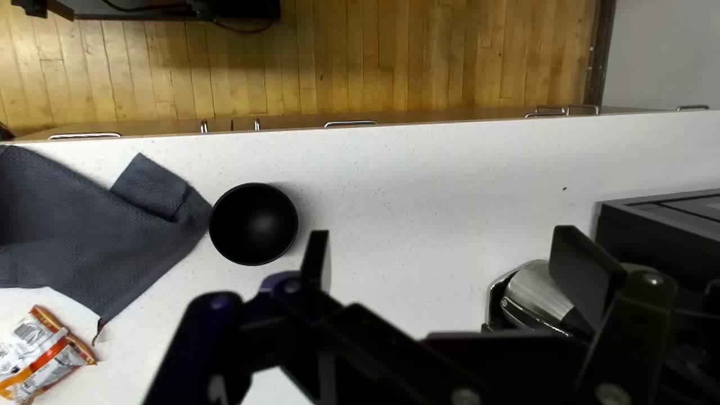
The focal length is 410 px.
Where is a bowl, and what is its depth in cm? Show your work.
Pixel: (253, 224)
Opposite edges: (209, 224), (298, 224)
Apparent size = 298 − 209 = 89 px
Physical size ≈ 12.1 cm
Depth = focal length × physical size / apparent size = 410 × 12.1 / 89 = 55.7 cm
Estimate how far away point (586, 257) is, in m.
0.135
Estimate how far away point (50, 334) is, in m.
0.576
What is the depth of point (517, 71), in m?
1.601
